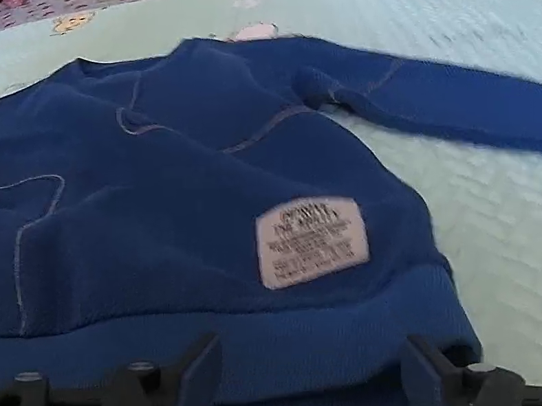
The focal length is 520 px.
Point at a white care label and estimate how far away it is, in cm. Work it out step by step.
Pixel: (314, 237)
Endpoints: (258, 253), (362, 221)
Span in the image = √((362 - 258)² + (253 - 221)²) = 109 px
Real span ≈ 5.6 cm
Distance from the camera = focal length · real span / span in the image = 520 · 5.6 / 109 = 26.7 cm
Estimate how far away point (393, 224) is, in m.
0.257
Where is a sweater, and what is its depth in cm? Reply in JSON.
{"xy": [115, 212], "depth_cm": 29.9}
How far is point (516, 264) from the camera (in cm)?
25.9
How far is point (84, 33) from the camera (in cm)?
73.3
